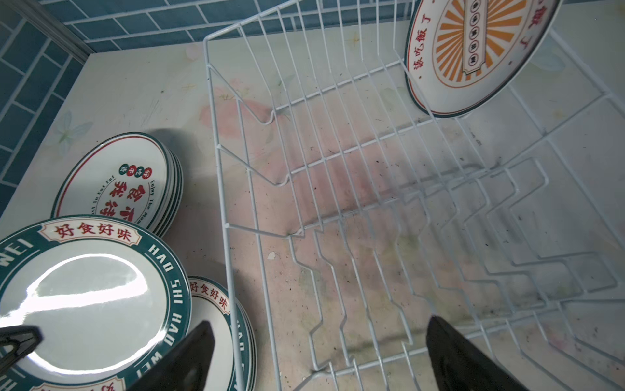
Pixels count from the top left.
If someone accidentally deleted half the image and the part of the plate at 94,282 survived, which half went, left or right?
right
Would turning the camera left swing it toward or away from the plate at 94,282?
toward
